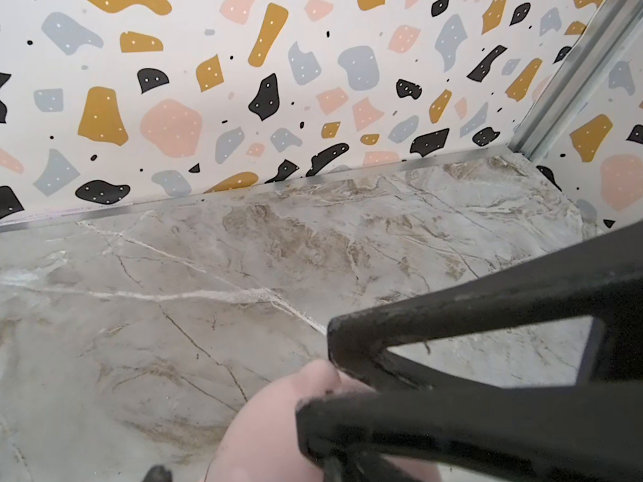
Prompt: Distance of the surface at column 617, row 109 from camera < 26 centimetres?
Response: Nope

Prompt: The surface at column 2, row 268 is how far from the camera (centimetres)?
Response: 30.0 centimetres

Prompt: which one is more distant the surface at column 266, row 209 or the surface at column 50, row 261
Response: The surface at column 266, row 209

Prompt: From the viewpoint of this shot, is the surface at column 617, row 65 under 23 centimetres away?
Response: Nope

Prompt: Is the surface at column 248, row 90 or is the surface at column 123, row 275 the farther one from the camera?
Response: The surface at column 248, row 90

Prompt: Length of the straight line joining the surface at column 50, row 261 and the surface at column 123, row 275 (centimetres)?
Response: 6.2 centimetres

Prompt: What's the spatial distance between the surface at column 2, row 268 and the surface at column 617, row 109 (centimetres)?
Response: 67.3 centimetres

